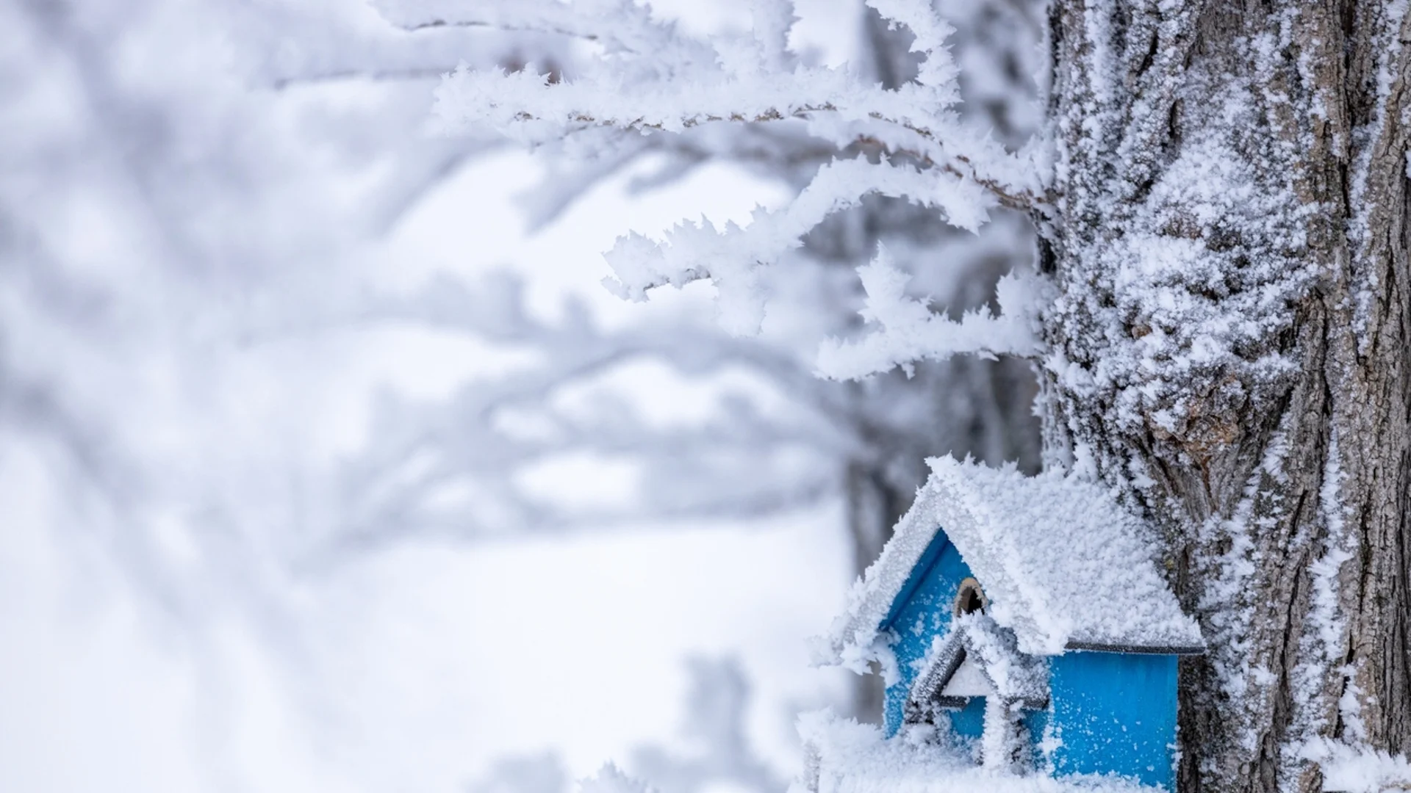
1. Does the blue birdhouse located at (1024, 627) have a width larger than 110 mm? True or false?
True
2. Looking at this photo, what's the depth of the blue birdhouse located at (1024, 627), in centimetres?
79 cm, roughly.
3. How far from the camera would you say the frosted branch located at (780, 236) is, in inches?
The camera is 35 in from the frosted branch located at (780, 236).
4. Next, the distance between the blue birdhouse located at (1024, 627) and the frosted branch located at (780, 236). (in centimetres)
It's about 26 cm.
